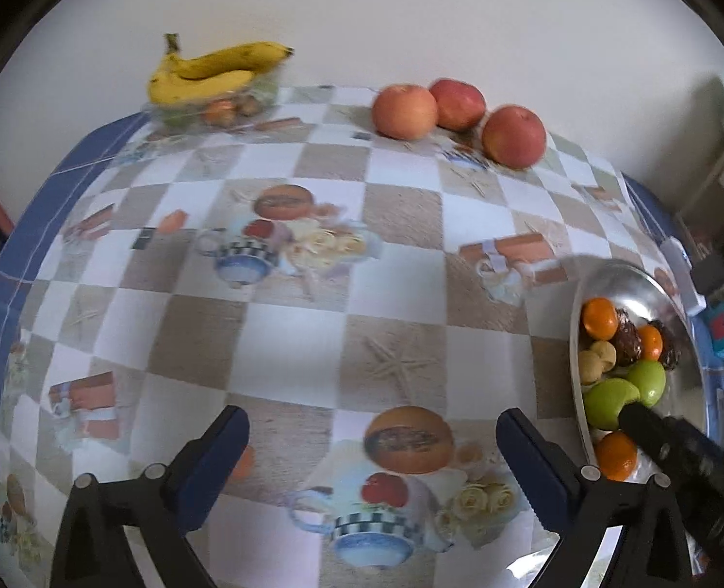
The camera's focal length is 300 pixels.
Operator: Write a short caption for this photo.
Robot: A robot gripper reaches over a table with a checkered, printed tablecloth and fruit around its edges.
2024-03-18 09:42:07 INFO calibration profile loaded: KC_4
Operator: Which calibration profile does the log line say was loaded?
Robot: The log line says the profile KC_4 was loaded.
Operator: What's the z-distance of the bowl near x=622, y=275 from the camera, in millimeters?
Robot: 198
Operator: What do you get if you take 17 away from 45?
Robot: 28
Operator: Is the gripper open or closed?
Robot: It is open.
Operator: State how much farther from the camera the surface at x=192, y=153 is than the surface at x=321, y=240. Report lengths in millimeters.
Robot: 57
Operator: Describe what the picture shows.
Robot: Two dark gripper fingers hang over a table covered in a checkered cloth printed with cups, roses and starfish, with bananas in a clear container and three reddish fruits at the back and a metal bowl of mixed fruit on the right.
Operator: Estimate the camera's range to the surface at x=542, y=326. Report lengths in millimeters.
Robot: 193
